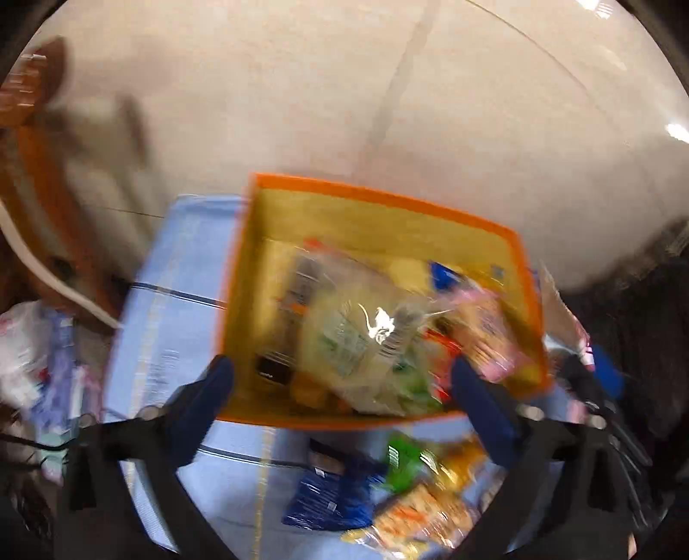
What is the depth value of the spot at (178, 104)?
=> 19.6cm
Which has the larger distance to the camera, the spot at (172, 408) or the spot at (171, 159)?
=> The spot at (171, 159)
How far from the camera would you say the spot at (184, 438) is?
=> 6.2cm
How far is the spot at (184, 438) from the spot at (149, 360)?
=> 24.7cm
Please identify which of the spot at (294, 238) and the spot at (373, 135) is nearest the camera.
=> The spot at (373, 135)
